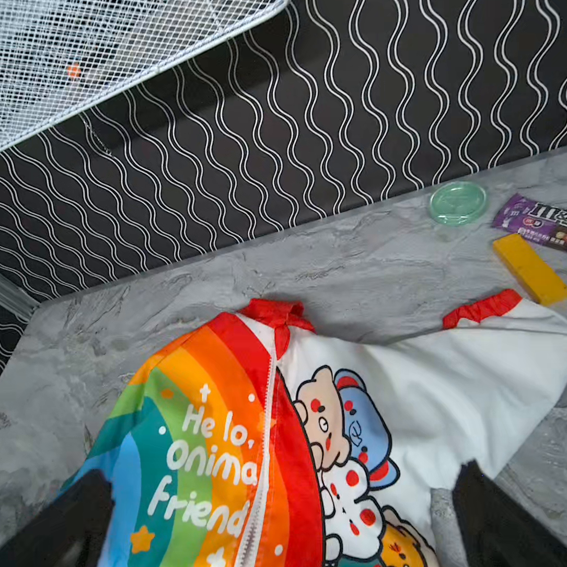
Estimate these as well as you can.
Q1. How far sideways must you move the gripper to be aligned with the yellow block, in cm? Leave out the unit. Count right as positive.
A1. +28.7

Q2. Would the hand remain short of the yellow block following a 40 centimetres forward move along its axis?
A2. No.

